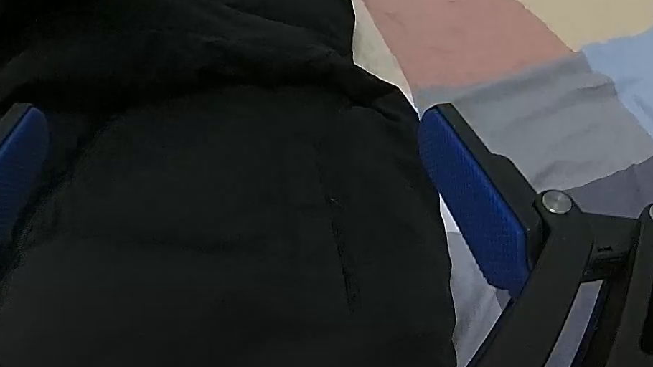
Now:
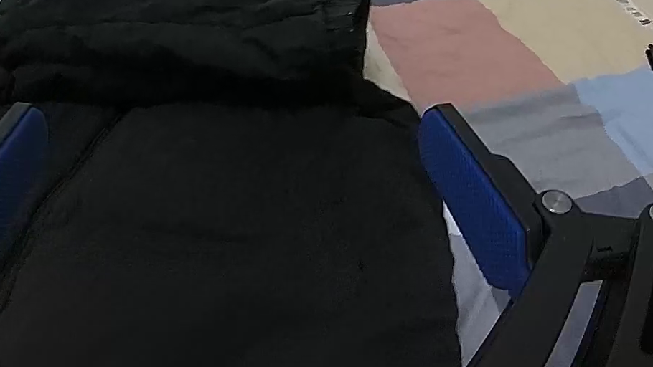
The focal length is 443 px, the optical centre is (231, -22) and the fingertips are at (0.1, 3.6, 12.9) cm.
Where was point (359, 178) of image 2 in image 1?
[351, 175]
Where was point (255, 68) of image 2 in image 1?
[245, 62]
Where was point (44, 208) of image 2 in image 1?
[39, 213]
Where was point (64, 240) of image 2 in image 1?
[60, 242]
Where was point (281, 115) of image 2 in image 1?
[271, 108]
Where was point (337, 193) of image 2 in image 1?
[328, 193]
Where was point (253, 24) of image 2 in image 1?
[242, 18]
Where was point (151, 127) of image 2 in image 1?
[142, 129]
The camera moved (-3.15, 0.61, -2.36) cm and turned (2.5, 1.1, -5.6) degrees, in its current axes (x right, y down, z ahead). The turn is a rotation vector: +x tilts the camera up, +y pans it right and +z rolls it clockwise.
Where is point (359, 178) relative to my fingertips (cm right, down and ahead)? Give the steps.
Match in image 1: (351, 175)
Lens distortion: too large to triangulate
Depth ≈ 28.7 cm
Right of the camera ≈ 9.3 cm
Down from the camera ≈ 14.5 cm
Offset = (right, down, depth) - fingertips = (9.3, 14.5, 28.7) - (0.1, 3.6, 12.9) = (9.2, 10.9, 15.8) cm
Between the fingers? no
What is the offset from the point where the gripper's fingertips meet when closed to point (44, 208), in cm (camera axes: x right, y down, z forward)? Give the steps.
Match in image 1: (39, 213)
Lens distortion: too large to triangulate
Depth ≈ 27.2 cm
Right of the camera ≈ -13.8 cm
Down from the camera ≈ 17.0 cm
Offset = (right, down, depth) - fingertips = (-13.8, 17.0, 27.2) - (0.1, 3.6, 12.9) = (-13.9, 13.4, 14.3) cm
Between the fingers? no
